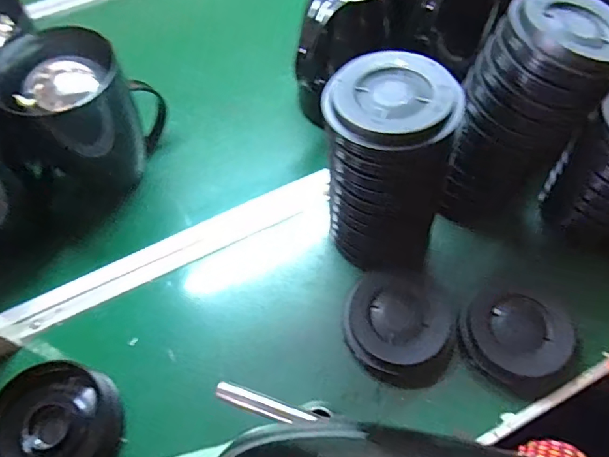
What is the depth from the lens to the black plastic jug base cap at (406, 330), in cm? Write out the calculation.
Opposite edges: (400, 271), (400, 388)
Physical span across the line of sight ≈ 12.8 cm
Span in pixels = 388 - 271 = 117 px
Focal length ≈ 480 px
Depth = focal length × physical span / span in pixels = 480 × 12.8 / 117 = 52.5 cm
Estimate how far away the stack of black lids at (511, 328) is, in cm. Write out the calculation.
Opposite edges: (460, 333), (576, 333)
Physical span across the line of sight ≈ 12.8 cm
Span in pixels = 576 - 460 = 116 px
Depth = focal length × physical span / span in pixels = 480 × 12.8 / 116 = 53.0 cm
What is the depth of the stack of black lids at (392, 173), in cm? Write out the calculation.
Opposite edges: (388, 49), (395, 266)
Physical span across the line of sight ≈ 23.2 cm
Span in pixels = √((395 - 388)² + (266 - 49)²) = 217 px
Depth = focal length × physical span / span in pixels = 480 × 23.2 / 217 = 51.3 cm
